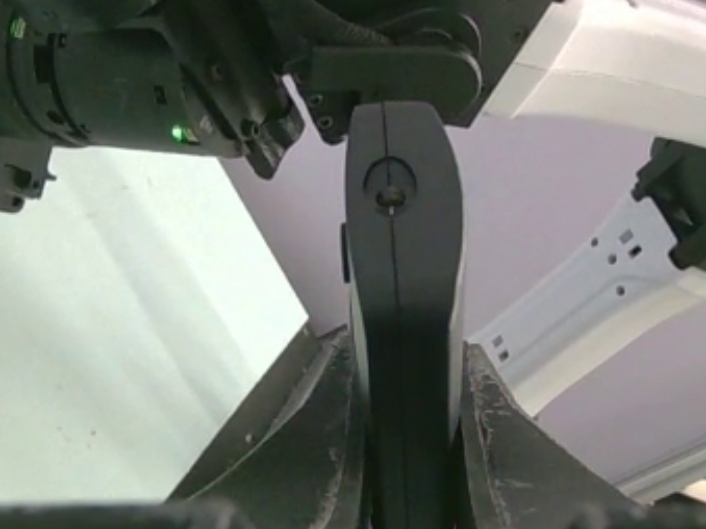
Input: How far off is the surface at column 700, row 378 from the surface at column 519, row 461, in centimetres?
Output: 81.7 centimetres.
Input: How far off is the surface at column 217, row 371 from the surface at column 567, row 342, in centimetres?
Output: 25.8 centimetres.
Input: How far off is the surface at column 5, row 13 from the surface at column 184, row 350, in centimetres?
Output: 32.8 centimetres.
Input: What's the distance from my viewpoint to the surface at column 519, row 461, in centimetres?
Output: 8.9 centimetres.
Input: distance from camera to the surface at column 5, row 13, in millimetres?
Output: 272 millimetres.
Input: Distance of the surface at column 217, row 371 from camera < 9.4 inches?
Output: No.
